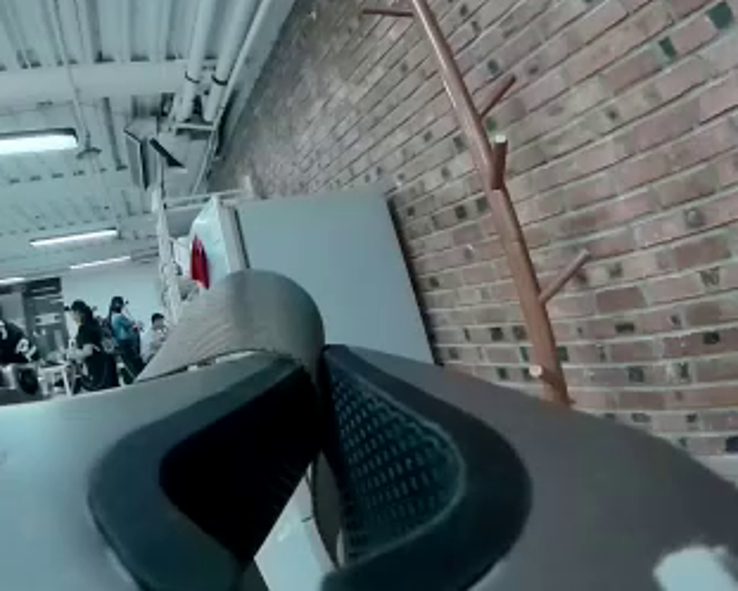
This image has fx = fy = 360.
Answer this for the image: pixel 240,93 closer to the camera than pixel 625,359? True or false?

False

depth check: pixel 556,333 beyond pixel 634,397? True or false?

True

So is pixel 138,58 further from the camera than 43 in, would you say? True or false?

True

What distance separates pixel 454,34 from the camera? Tell me briefly.

Relative to the camera, pixel 454,34 sits at a depth of 29.6 in.

Along the viewing direction, how far away is pixel 492,70? Tell me briefly.

Measured from the camera, pixel 492,70 is 28.4 in away.

Estimate the real-world distance between pixel 454,34 and pixel 625,359. Tell me briefly.

A string stretched from pixel 454,34 to pixel 625,359 would measure 34.5 in.

